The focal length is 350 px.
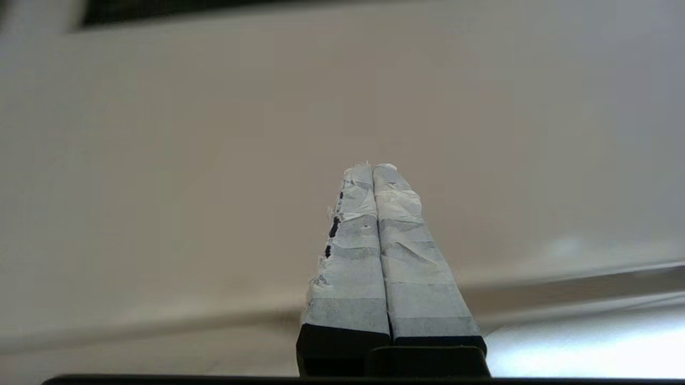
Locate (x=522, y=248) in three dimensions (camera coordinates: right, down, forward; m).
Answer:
(0.117, 0.034, 0.226)

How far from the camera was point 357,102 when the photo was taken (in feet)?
0.928

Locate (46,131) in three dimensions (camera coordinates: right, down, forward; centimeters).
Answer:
(-24.1, -5.3, 28.0)

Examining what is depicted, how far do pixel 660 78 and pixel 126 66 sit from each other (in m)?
0.454

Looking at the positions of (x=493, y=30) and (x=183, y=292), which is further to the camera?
(x=493, y=30)

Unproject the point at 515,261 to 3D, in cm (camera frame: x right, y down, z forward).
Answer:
(11.0, 4.1, 22.3)

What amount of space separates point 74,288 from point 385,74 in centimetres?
27.5

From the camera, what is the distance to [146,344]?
20.7 centimetres

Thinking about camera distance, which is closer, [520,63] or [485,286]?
[485,286]

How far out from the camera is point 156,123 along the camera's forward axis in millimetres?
280

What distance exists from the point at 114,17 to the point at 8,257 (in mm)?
242

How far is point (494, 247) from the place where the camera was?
226 millimetres

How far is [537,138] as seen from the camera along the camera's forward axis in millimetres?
262

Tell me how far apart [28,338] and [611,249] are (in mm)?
370

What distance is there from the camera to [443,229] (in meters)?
0.233

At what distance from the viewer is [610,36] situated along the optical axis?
0.998ft

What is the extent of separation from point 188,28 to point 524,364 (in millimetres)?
384

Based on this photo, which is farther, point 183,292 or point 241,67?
point 241,67

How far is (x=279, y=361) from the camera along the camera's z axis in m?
0.203

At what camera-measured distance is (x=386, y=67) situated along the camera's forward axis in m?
0.299

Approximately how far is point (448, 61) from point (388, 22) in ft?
0.234
